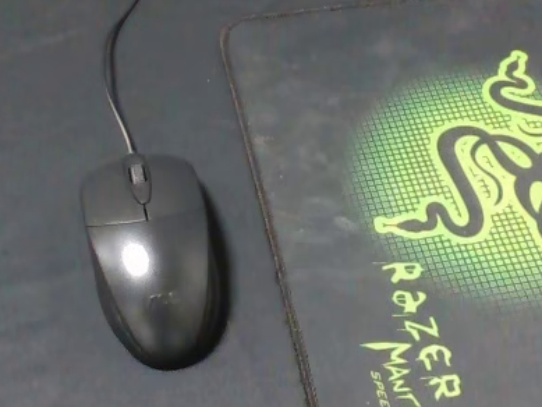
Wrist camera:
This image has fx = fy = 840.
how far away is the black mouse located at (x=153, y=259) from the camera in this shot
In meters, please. approx. 0.372 meters
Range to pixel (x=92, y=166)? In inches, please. approx. 17.3 inches
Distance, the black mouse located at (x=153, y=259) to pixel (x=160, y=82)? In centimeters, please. approx. 14.0 centimeters
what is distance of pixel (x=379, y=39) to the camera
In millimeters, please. approx. 500 millimeters
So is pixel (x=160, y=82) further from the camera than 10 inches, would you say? yep
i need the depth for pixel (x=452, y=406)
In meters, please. approx. 0.371 meters
